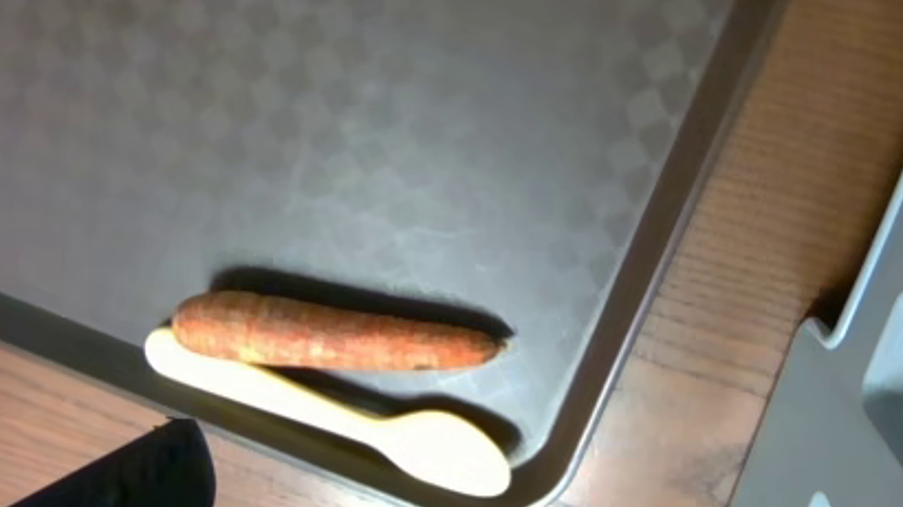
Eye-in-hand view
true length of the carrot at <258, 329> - 5 in
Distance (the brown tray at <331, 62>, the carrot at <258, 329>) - 4 in
